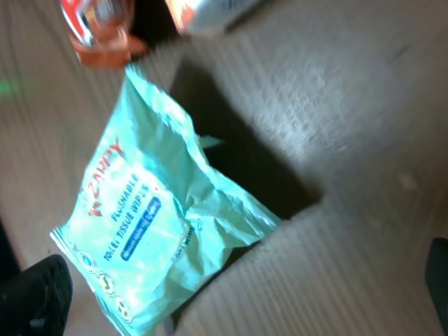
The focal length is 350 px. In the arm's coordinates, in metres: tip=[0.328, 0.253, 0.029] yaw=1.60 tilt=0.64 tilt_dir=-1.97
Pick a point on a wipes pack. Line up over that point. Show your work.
Wipes pack: pixel (160, 222)
Going straight down, the gripper lands at: (305, 228)
Offset right in the image ≈ -0.051 m
Offset up in the image ≈ -0.002 m
Image right, in the arm's axes = (cos(yaw), sin(yaw)) = (cos(1.60), sin(1.60)) = (-0.029, 1.000)
Image up, in the arm's axes = (-sin(yaw), cos(yaw)) = (-1.000, -0.029)
Move = offset right × image right + offset up × image up = -0.051 × (-0.029, 1.000) + (-0.002) × (-1.000, -0.029) = (0.003, -0.051) m
New position = tip + move = (0.328, 0.253) + (0.003, -0.051) = (0.331, 0.202) m
Distance to move = √(0.003² + (-0.051)²) = 0.051 m
Already lined up (within 0.02 m)? 0.051 ≥ 0.02, so no
